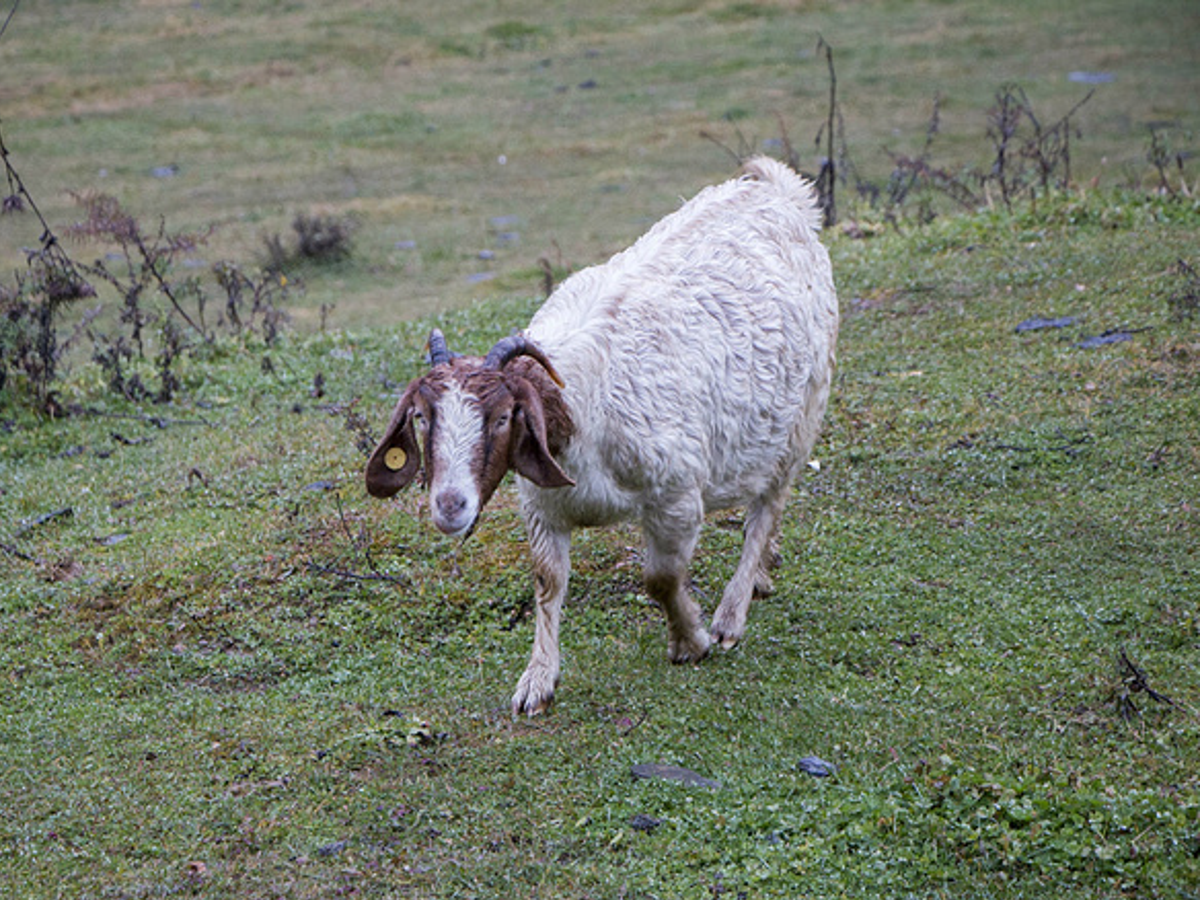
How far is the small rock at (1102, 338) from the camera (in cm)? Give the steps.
Endpoints: (1076, 344), (1134, 332)
Real size ≈ 41.0 cm
Size in pixels = √((1134 - 1076)² + (344 - 332)²) = 59 px
Focal length ≈ 1350 px
Distance from the camera = focal length × real size / size in pixels = 1350 × 41.0 / 59 = 938.1 cm
